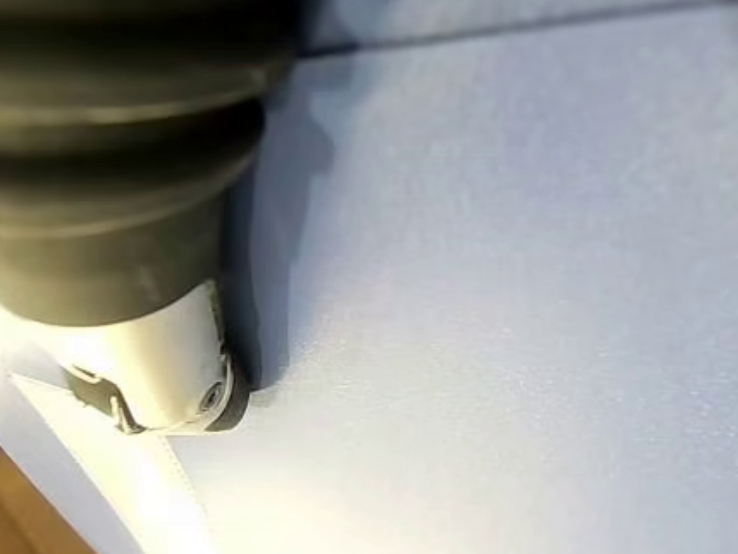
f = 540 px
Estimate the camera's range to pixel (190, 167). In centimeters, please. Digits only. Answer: 7.3
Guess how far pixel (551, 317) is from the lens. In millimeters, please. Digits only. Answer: 75
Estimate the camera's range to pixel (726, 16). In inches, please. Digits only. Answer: 1.9
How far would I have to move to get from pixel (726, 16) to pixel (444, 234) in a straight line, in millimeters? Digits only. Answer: 40
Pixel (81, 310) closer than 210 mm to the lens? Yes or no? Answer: Yes
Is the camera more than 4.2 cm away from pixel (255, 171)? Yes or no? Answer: Yes
